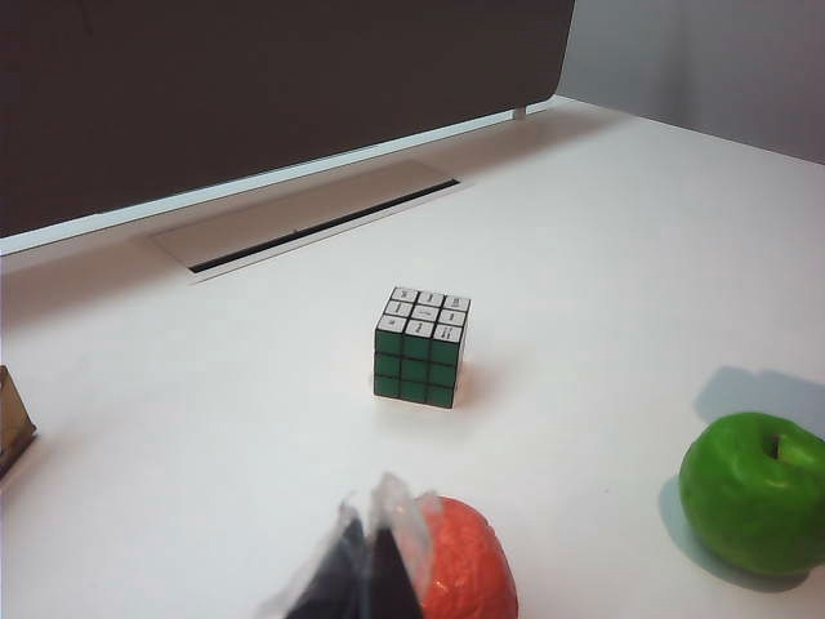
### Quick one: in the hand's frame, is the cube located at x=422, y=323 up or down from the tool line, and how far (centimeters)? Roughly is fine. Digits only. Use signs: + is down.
12

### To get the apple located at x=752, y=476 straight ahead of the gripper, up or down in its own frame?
down

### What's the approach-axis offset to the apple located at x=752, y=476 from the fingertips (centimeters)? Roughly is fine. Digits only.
15

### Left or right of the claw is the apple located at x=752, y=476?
right

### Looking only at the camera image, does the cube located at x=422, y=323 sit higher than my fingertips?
yes

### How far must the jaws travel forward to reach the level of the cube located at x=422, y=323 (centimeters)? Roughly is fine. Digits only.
27

